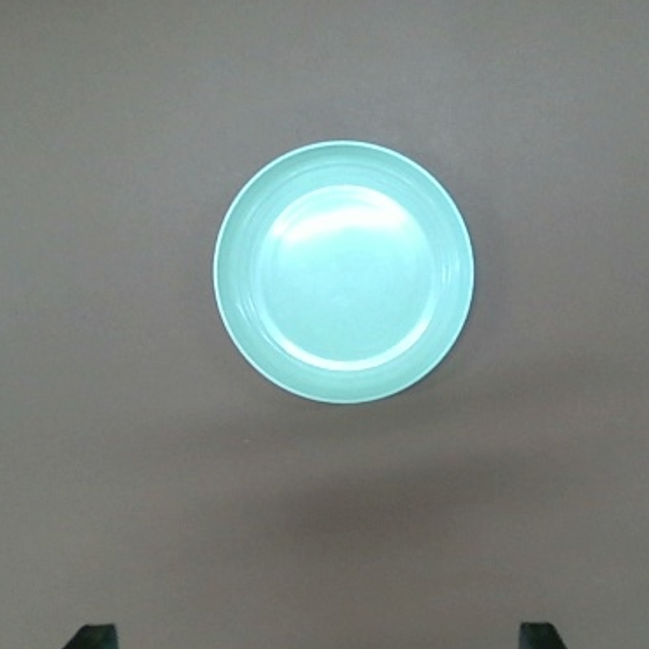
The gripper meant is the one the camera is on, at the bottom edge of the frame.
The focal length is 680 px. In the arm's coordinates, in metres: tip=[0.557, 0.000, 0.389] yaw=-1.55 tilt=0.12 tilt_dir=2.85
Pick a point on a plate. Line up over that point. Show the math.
Plate: at (344, 263)
Where the gripper would land: (368, 361)
Offset right in the picture: about -0.018 m
Offset up in the picture: about 0.076 m
Picture right, in the arm's axes = (cos(yaw), sin(yaw)) = (cos(-1.55), sin(-1.55)) = (0.021, -1.000)
Picture up, in the arm's axes = (-sin(yaw), cos(yaw)) = (1.000, 0.021)
Move = offset right * picture right + offset up * picture up = -0.018 * (0.021, -1.000) + 0.076 * (1.000, 0.021) = (0.076, 0.020) m
Target = tip + move = (0.557, 0.000) + (0.076, 0.020) = (0.633, 0.020) m
Length of the move = sqrt(0.076^2 + 0.020^2) = 0.079 m
Lined up before the move (within 0.02 m)? 0.079 >= 0.02, so no
